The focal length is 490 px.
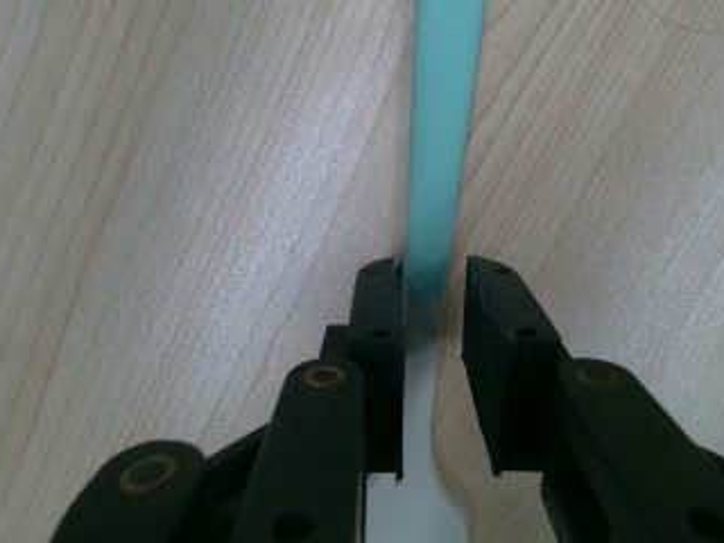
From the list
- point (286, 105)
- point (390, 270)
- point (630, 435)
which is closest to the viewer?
point (630, 435)

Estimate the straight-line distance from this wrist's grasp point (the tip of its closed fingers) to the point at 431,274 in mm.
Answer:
18

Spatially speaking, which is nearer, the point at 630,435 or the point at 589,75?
the point at 630,435

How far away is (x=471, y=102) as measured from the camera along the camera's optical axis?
102mm

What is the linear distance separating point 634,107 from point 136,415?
0.459 ft

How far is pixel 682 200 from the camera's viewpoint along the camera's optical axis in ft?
0.350

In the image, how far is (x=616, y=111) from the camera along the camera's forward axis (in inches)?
4.15

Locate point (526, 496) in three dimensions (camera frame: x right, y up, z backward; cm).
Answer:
(4.1, -5.7, -12.2)

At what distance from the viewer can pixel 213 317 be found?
0.121m

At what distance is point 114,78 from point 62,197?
0.103 feet

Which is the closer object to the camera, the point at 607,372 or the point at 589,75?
the point at 607,372

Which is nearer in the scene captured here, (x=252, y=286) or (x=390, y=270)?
(x=390, y=270)

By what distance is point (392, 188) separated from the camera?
0.113 meters

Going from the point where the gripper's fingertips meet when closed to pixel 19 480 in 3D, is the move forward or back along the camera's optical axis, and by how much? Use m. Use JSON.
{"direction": "forward", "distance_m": 0.020}

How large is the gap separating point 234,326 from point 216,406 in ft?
0.070

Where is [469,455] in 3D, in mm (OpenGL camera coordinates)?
(27, -46, -121)

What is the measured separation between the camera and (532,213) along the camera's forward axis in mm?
110

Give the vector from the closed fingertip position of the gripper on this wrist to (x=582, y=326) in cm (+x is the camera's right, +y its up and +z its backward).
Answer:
(3.7, -0.5, 0.0)

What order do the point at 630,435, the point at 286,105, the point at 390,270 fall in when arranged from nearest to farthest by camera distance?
the point at 630,435 → the point at 390,270 → the point at 286,105

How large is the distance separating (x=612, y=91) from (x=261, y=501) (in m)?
0.106

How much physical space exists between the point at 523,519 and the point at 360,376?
0.081 meters

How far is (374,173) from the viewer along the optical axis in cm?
11.3

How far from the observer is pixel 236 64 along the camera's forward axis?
112mm

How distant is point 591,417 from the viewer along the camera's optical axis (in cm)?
6.1

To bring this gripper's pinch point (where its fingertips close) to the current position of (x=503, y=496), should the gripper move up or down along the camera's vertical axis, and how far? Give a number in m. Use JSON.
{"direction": "down", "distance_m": 0.049}

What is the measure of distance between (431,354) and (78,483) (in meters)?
0.102

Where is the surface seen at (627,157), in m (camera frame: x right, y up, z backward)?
(0.059, 0.025, -0.106)
